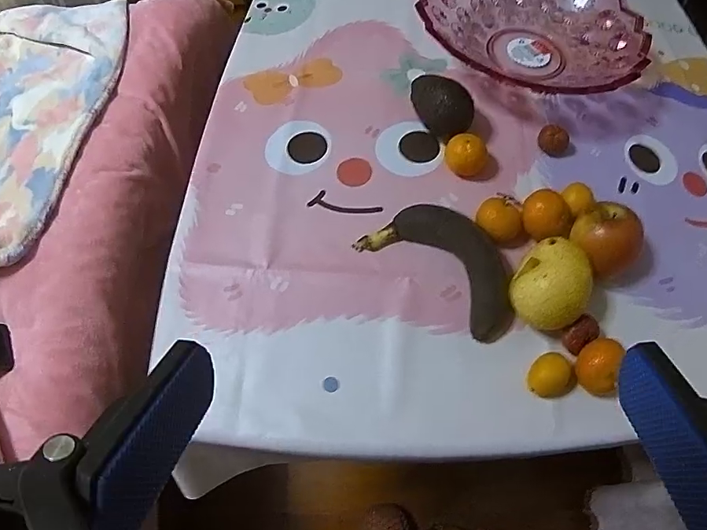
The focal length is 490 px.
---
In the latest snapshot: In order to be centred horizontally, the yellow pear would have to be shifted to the left.
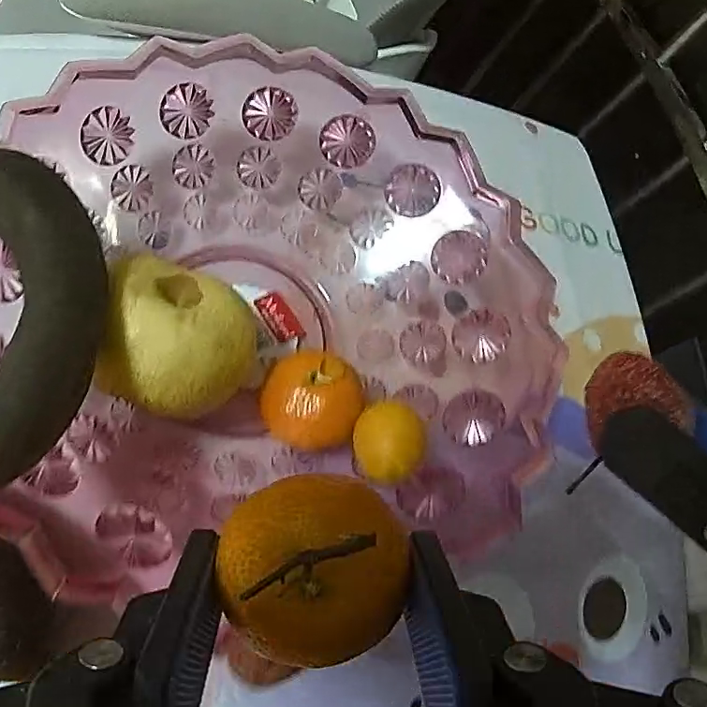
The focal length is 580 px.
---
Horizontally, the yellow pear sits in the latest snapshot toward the left.
